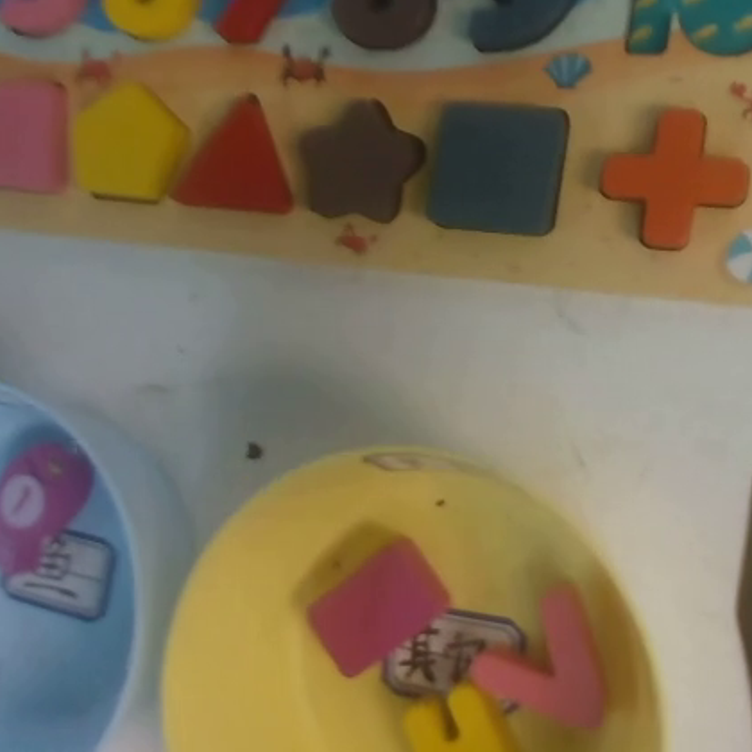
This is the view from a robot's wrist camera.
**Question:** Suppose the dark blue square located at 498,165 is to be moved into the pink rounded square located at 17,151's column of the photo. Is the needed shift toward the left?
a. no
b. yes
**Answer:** b

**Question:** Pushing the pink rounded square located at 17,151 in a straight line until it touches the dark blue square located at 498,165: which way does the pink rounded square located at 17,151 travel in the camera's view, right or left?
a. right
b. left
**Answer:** a

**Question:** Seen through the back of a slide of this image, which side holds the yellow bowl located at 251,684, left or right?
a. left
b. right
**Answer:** b

